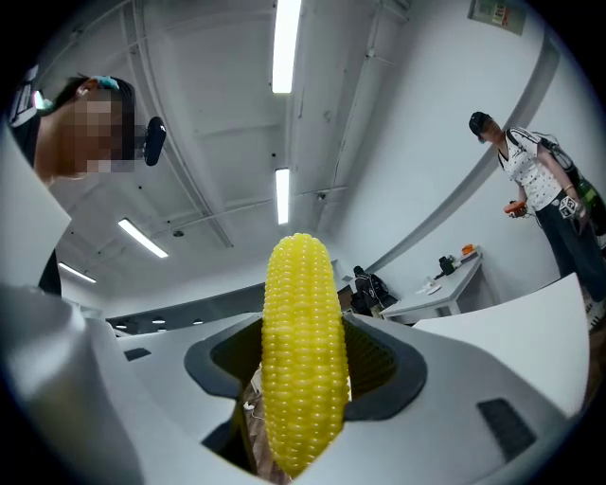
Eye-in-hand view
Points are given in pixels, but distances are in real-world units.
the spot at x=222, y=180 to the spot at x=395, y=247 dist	3.21 m
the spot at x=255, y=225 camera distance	3.46 m
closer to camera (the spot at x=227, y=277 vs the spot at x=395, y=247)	the spot at x=395, y=247
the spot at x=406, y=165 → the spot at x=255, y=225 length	3.27 m
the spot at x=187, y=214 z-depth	2.56 m
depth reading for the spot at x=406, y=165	1.51 m
